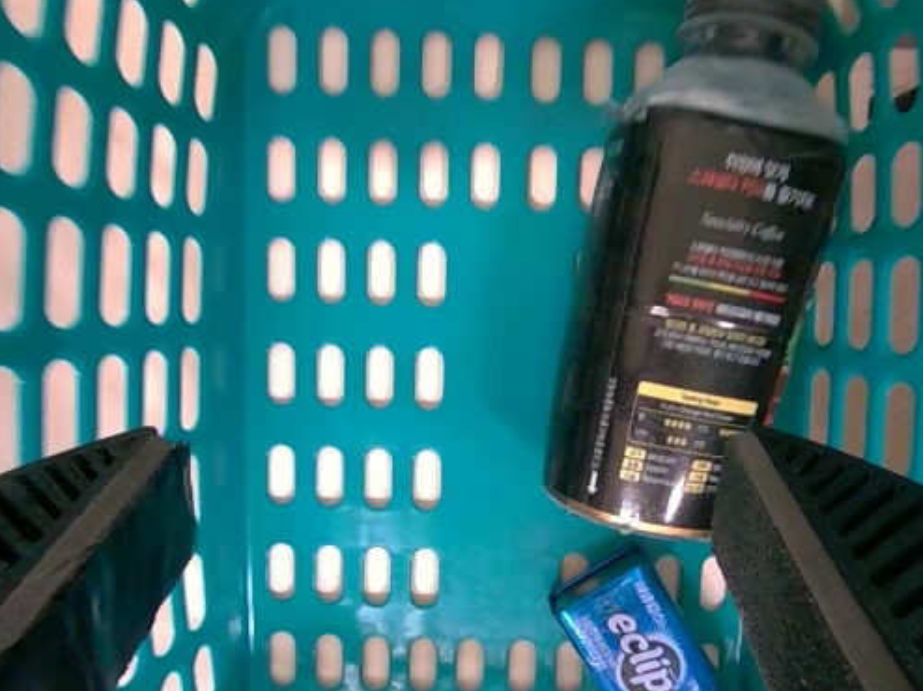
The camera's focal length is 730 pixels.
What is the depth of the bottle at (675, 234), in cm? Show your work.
Actual span ≈ 6.4 cm
Edge pixels: (593, 211), (814, 274)
Span in pixels = √((814 − 593)² + (274 − 211)²) = 230 px
Distance = focal length × actual span ÷ span in pixels = 730 × 6.4 ÷ 230 = 20.3 cm
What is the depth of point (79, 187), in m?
0.177
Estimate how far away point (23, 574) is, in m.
0.079
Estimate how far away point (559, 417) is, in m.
0.223
